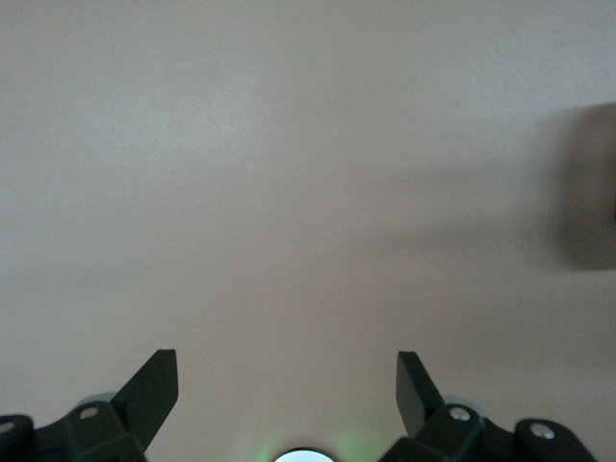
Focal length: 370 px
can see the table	yes
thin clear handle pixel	not found
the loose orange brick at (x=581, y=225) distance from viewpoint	loose orange brick not visible
